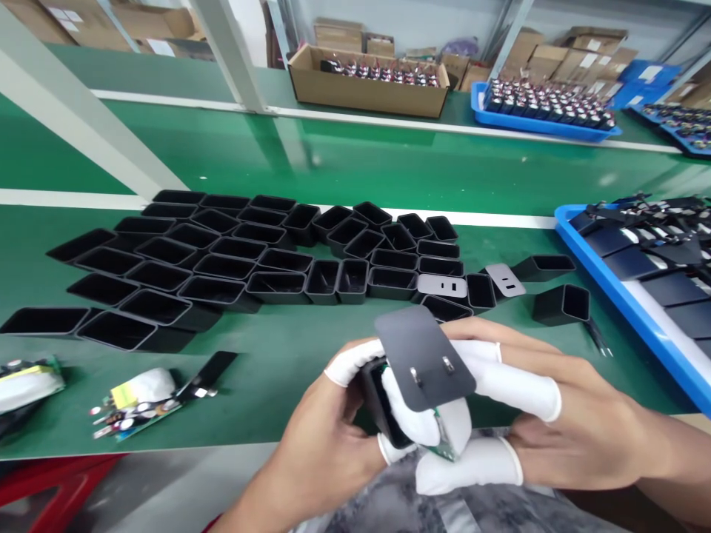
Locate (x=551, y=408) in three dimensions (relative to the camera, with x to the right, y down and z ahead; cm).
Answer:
(7.4, 7.2, 7.7)

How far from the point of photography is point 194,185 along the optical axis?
44.5 cm

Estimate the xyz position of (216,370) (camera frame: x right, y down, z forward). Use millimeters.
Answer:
(-133, 136, 258)

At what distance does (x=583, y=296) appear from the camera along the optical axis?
234mm

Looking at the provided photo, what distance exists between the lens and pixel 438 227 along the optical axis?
0.31 meters

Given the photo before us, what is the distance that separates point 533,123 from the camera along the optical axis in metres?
0.56

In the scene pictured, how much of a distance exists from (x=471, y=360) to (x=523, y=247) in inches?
13.65

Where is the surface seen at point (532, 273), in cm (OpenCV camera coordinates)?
(26.2, 1.5, 30.3)

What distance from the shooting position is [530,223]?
37.5 cm

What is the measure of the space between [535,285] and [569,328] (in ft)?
0.27

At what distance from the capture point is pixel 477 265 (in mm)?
322

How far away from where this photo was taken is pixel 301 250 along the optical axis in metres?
0.35

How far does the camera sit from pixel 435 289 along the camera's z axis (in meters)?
0.25

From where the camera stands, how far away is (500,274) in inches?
10.05

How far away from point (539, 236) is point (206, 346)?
518 mm
